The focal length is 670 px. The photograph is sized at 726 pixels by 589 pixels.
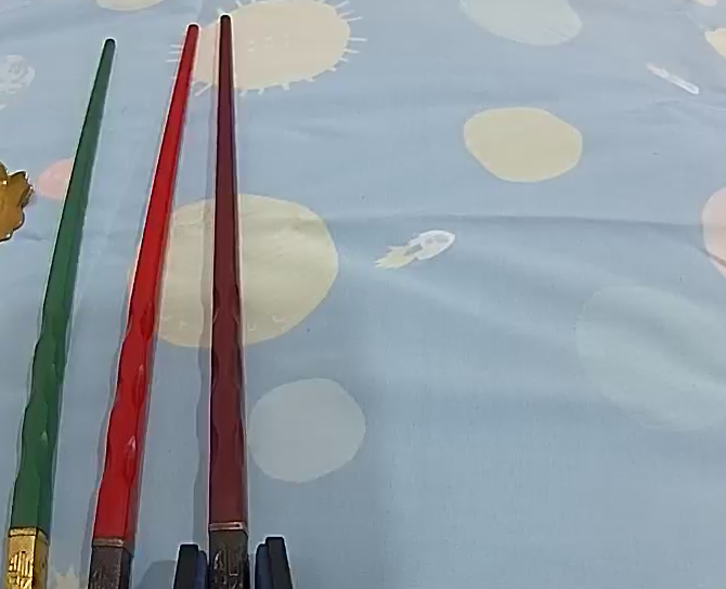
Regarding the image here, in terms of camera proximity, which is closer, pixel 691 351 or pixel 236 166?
pixel 691 351

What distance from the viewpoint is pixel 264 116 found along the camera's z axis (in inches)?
8.13

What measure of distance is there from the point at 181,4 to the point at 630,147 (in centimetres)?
18.6

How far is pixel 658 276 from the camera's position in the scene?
0.163m

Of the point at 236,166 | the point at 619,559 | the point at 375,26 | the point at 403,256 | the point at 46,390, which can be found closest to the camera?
the point at 619,559

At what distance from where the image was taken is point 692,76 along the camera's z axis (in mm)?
222

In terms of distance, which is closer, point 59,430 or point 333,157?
point 59,430

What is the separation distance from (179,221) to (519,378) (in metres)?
0.098

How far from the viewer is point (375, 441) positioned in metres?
0.137

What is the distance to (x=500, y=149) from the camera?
0.193 meters

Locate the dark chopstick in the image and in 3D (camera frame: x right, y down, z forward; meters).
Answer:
[227, 323], at (-0.032, 0.007, 0.156)

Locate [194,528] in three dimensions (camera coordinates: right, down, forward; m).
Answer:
(-0.033, 0.047, 0.125)

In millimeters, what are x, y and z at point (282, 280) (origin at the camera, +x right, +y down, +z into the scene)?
(-20, -3, 164)

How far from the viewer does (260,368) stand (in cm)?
14.9

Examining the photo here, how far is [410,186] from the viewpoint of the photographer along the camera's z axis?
0.602ft

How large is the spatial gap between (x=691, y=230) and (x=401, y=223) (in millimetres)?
83

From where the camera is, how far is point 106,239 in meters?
0.176
